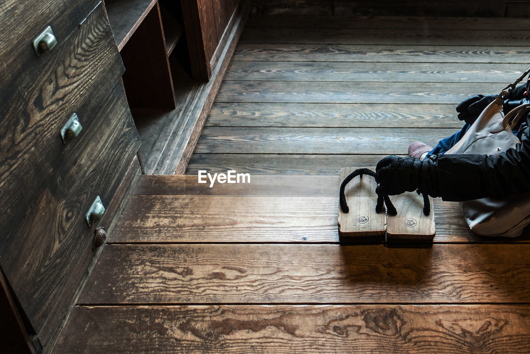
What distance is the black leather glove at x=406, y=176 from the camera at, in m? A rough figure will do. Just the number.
1.8
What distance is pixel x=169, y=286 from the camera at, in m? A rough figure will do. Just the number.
1.8
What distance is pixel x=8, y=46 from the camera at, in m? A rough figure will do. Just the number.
1.5
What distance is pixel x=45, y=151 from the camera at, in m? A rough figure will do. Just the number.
1.6
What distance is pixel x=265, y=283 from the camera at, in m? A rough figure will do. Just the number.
1.8
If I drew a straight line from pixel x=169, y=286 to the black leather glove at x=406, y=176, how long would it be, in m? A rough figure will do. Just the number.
0.6
